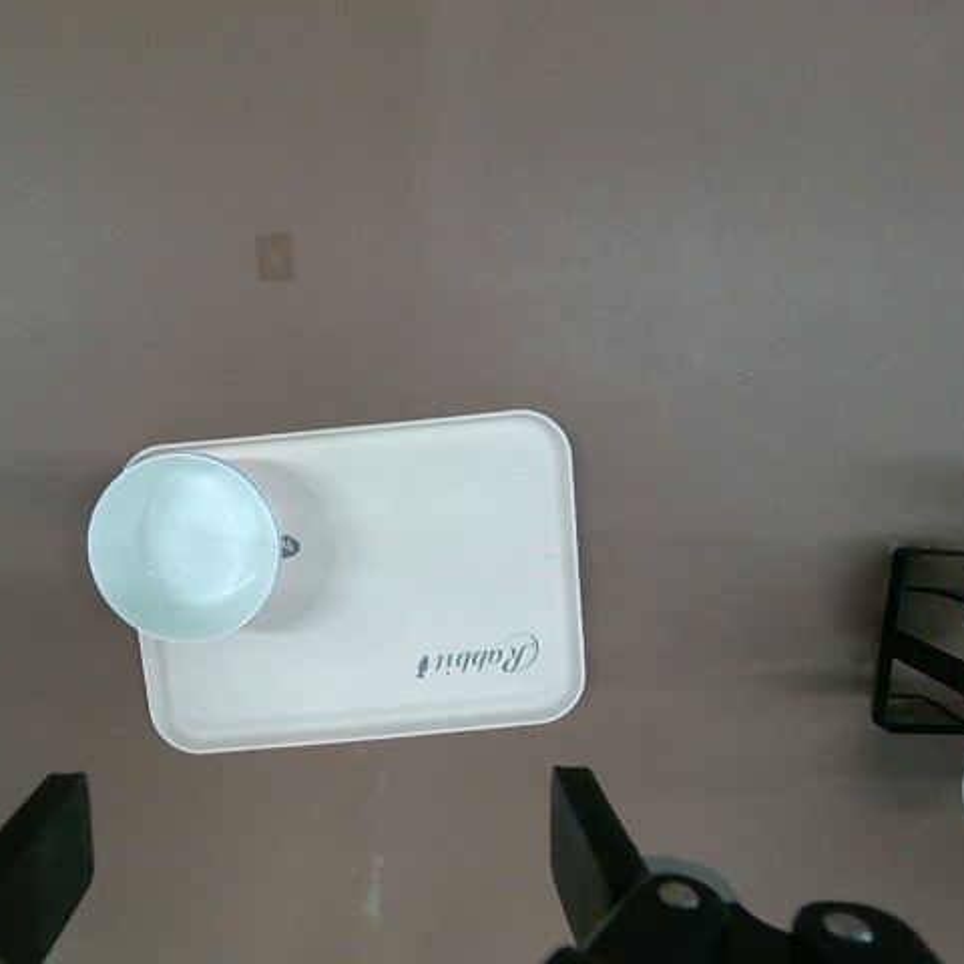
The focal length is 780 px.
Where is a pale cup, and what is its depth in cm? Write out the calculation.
Position in the image: (185, 549)
Edges: (89, 547), (280, 547)
Span in the image = 280 - 89 = 191 px
Actual span ≈ 11.8 cm
Depth = focal length · actual span / span in the image = 780 · 11.8 / 191 = 48.2 cm
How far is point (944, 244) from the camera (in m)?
0.505
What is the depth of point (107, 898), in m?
0.578
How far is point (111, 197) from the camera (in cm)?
50.9
